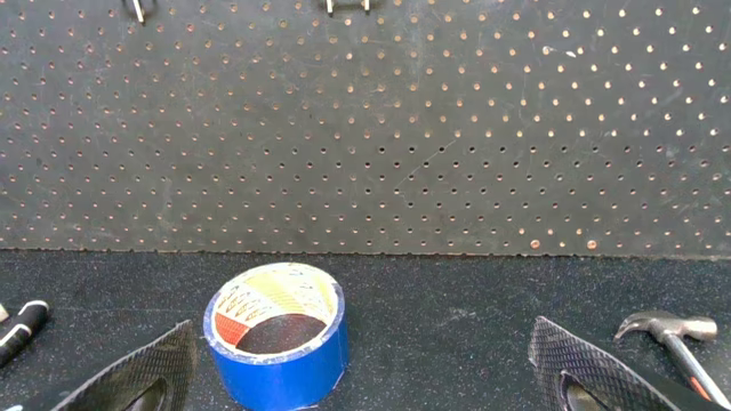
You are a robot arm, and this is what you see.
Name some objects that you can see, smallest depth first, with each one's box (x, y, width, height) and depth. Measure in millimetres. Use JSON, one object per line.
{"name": "blue tape roll", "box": [203, 263, 145, 147], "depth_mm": 221}
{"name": "claw hammer", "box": [614, 311, 117, 99], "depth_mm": 259}

